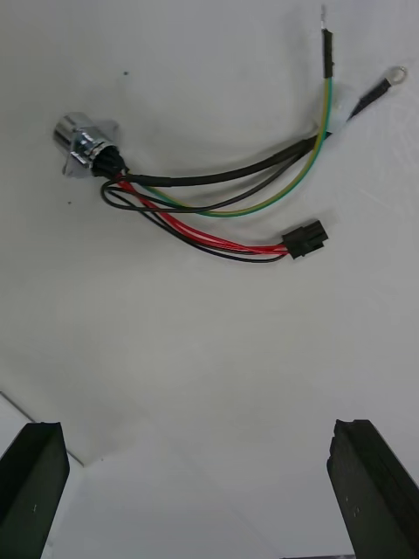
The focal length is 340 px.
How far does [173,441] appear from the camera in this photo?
0.340m

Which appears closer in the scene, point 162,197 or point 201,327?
point 162,197

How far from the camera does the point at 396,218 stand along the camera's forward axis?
21.0 centimetres

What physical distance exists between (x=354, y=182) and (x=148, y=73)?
136 mm

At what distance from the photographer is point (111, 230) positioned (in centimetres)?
24.3

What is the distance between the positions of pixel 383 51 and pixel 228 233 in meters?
0.129

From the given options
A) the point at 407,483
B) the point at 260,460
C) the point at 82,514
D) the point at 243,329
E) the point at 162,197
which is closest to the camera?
the point at 407,483

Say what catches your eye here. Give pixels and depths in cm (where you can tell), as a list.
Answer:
- wire harness (210, 176)
- stiff black plug (305, 238): 22.2 cm

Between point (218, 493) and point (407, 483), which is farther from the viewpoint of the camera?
point (218, 493)

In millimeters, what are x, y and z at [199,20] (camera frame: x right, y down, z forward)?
(-4, -136, 179)

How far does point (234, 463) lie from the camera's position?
1.121ft

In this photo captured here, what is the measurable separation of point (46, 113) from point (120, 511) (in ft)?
1.451

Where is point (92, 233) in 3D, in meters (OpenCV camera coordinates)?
(-0.082, -0.032, 0.246)

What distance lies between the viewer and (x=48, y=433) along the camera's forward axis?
0.322 ft

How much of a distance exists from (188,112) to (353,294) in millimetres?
162

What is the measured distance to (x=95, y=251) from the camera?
253mm

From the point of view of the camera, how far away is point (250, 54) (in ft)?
0.600

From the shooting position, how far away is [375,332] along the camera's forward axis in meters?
0.249
